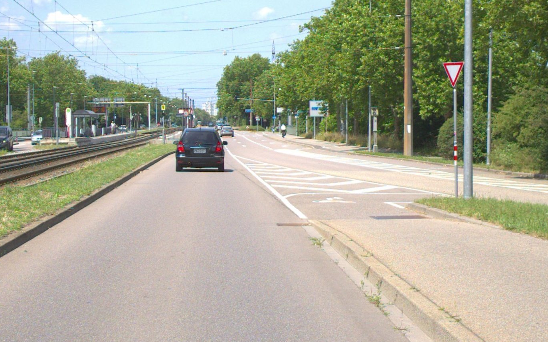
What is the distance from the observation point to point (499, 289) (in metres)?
11.5

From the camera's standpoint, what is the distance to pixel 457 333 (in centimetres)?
932

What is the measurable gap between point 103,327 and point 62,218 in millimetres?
10657

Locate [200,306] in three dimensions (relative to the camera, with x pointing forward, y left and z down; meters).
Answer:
(11.56, 0.63, 1.14)

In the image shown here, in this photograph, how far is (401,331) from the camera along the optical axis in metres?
10.3

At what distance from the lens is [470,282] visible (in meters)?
12.1

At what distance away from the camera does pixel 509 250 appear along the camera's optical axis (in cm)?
1472

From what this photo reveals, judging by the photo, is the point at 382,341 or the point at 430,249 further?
the point at 430,249

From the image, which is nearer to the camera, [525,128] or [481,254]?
[481,254]

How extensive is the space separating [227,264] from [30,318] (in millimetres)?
4616

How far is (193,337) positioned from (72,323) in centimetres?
117

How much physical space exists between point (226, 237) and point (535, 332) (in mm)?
9936

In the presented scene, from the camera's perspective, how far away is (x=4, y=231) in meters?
16.9

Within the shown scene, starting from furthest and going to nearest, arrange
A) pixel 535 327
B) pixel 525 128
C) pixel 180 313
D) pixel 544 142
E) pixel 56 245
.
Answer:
pixel 525 128 > pixel 544 142 > pixel 56 245 > pixel 180 313 > pixel 535 327

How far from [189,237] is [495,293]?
8241 millimetres

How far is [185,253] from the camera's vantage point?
1634 centimetres

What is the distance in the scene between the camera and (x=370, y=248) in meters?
15.7

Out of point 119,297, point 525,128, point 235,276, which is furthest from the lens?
point 525,128

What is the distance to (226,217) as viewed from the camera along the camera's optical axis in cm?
2289

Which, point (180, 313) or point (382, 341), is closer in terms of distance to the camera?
point (382, 341)

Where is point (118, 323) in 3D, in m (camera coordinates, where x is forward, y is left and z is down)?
(10.52, 1.20, 1.17)

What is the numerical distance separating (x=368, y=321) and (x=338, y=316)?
358 millimetres

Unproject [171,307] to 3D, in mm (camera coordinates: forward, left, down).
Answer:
(11400, 851, 1135)
